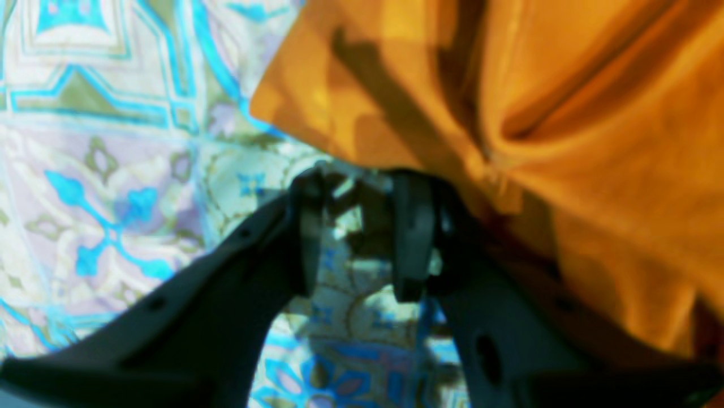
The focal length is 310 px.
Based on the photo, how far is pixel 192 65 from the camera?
0.336 feet

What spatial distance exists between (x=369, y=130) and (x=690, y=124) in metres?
0.104

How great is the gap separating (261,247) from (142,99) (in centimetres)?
7.6

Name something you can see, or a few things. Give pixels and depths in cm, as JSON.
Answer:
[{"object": "shirt", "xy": [566, 114], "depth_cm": 9.5}]

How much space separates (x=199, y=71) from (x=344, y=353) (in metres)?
0.134

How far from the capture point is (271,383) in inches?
6.47

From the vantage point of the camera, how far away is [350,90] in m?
0.094

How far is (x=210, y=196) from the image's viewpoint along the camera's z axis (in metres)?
0.121

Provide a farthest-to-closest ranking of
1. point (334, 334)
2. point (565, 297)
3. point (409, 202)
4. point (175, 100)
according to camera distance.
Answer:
point (334, 334), point (175, 100), point (409, 202), point (565, 297)

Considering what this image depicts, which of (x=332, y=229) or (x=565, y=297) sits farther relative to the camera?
(x=332, y=229)

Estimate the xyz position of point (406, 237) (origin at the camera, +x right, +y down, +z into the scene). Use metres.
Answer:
(0.011, 0.008, 0.085)

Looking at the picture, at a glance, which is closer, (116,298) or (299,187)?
(299,187)

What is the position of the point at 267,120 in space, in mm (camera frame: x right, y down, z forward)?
(-35, -30, 107)

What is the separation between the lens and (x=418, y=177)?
0.095 meters

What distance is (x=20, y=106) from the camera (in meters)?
0.115

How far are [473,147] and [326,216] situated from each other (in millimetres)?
60

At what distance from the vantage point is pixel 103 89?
10.9cm

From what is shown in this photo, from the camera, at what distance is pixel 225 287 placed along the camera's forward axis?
7.0cm
